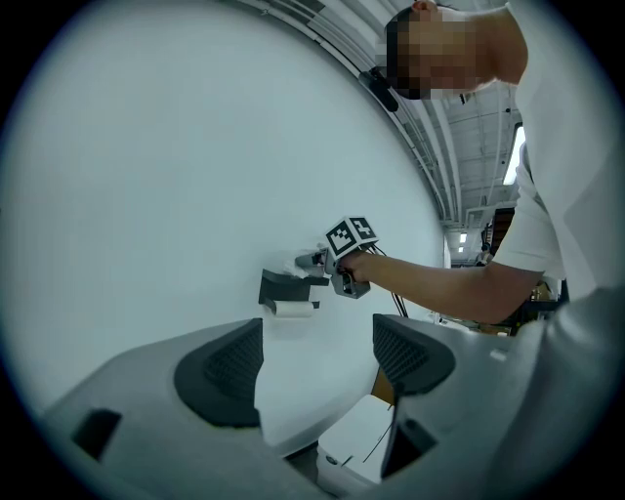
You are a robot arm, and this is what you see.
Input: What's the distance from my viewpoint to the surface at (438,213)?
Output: 288 cm
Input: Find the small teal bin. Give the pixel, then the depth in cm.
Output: Small teal bin not visible
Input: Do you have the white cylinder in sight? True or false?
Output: True
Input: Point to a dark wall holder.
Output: (279,288)
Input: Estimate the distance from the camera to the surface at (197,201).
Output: 28 cm
